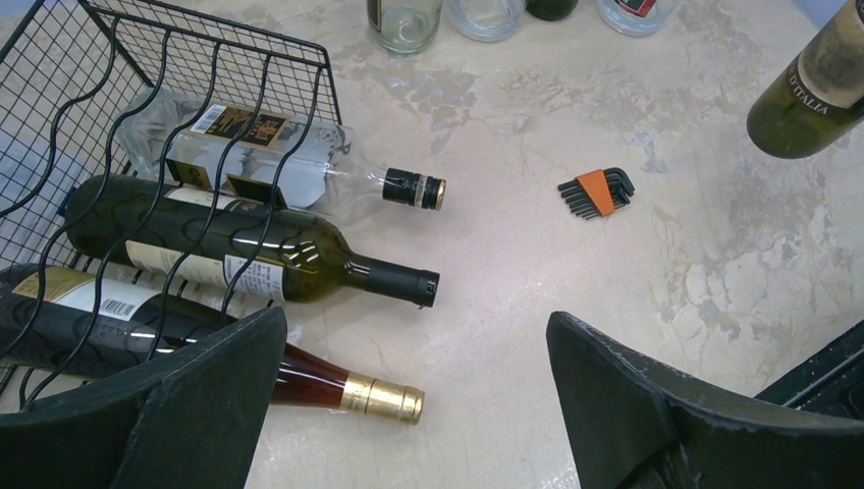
A list of the two items meant to run from right to left was accidentally written left to right. Which item heads that mistaken list, the wine bottle at pixel (808, 109) or the gold cap at pixel (376, 397)?
=> the gold cap
If a tool must reach the wine bottle at pixel (808, 109) from the side not facing the gold cap at pixel (376, 397), is that right or left, from the camera's view?
=> right
Tearing strips off a print of this image starting at its top, which of the wine bottle at pixel (808, 109) or the gold cap at pixel (376, 397) is torn away first?
=> the wine bottle
